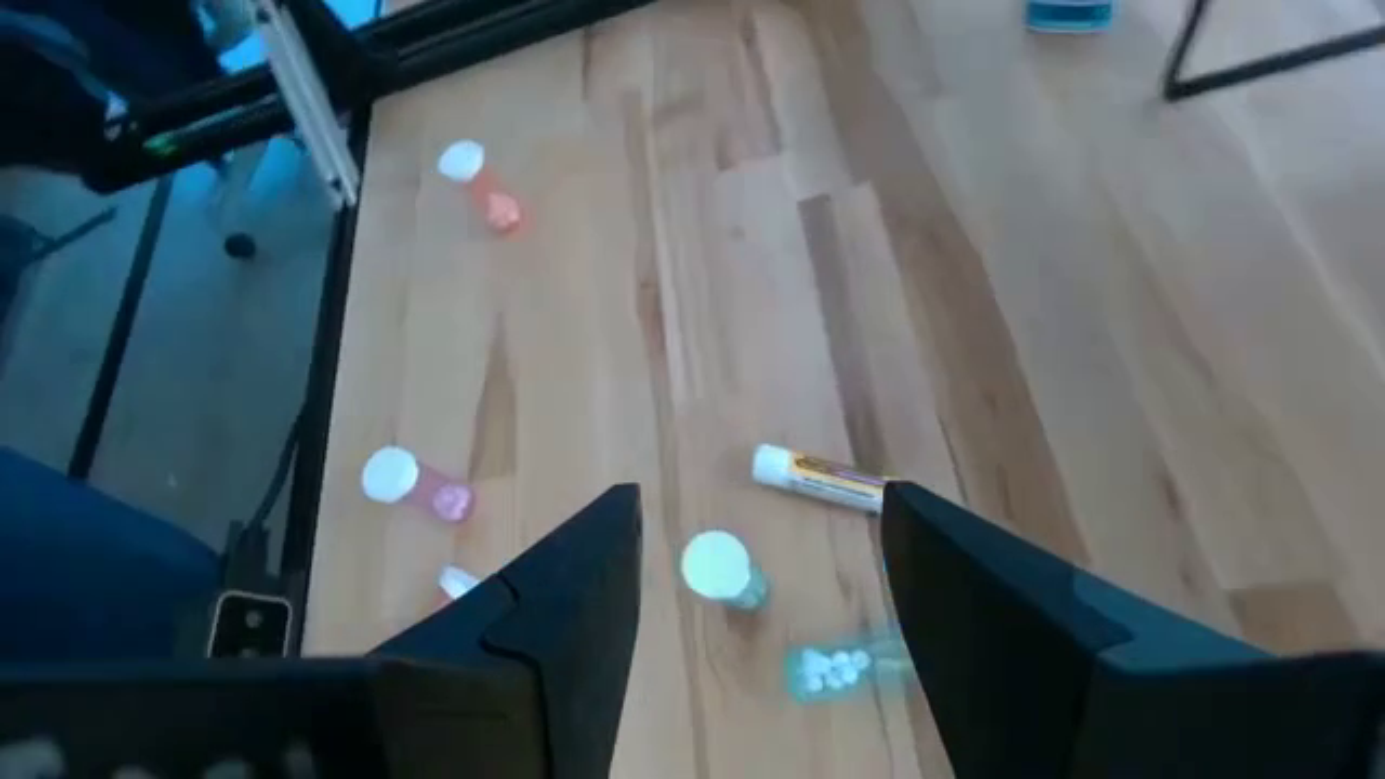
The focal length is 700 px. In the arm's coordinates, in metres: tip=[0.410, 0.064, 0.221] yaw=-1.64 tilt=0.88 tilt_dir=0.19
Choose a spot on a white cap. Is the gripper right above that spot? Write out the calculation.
White cap: pixel (392, 466)
Going straight down, the gripper lands at: (883, 665)
Error right in the image: about -0.219 m
Error up in the image: about 0.089 m
Image right, in the arm's axes = (cos(yaw), sin(yaw)) = (cos(-1.64), sin(-1.64)) = (-0.069, -0.998)
Image up, in the arm's axes = (-sin(yaw), cos(yaw)) = (0.998, -0.069)
Move = error right * image right + error up * image up = -0.219 * (-0.069, -0.998) + 0.089 * (0.998, -0.069) = (0.104, 0.212) m
Target = tip + move = (0.410, 0.064) + (0.104, 0.212) = (0.514, 0.276) m
Distance to move = sqrt(0.104^2 + 0.212^2) = 0.236 m
Lined up (within 0.02 m)? 0.236 >= 0.02, so no
